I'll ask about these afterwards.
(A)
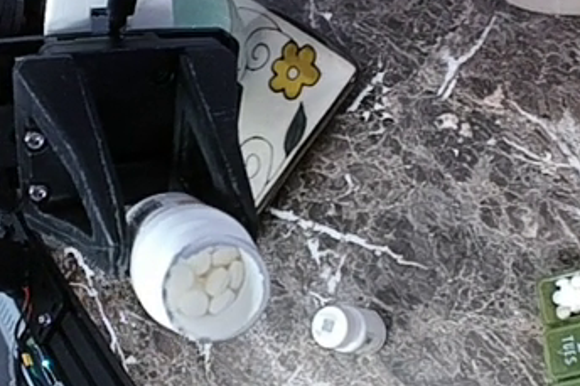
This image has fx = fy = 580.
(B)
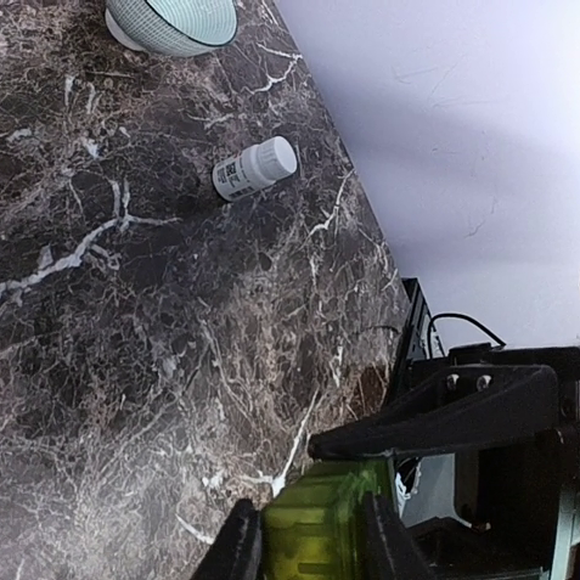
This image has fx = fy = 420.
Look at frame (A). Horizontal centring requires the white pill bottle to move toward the right.
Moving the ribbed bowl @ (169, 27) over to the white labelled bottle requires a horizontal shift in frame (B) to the right.
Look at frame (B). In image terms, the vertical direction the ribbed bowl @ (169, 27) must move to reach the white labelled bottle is down.
